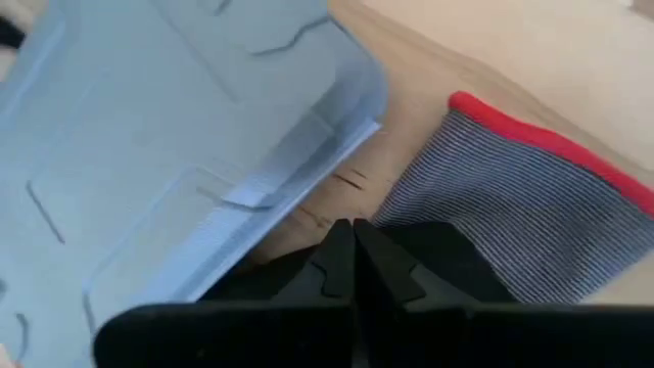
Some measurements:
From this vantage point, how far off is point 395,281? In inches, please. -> 2.7
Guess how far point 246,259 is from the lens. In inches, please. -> 6.0
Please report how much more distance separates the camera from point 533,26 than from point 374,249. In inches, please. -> 1.3
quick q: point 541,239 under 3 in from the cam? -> no
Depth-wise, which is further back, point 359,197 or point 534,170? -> point 359,197
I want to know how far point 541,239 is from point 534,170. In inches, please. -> 1.0
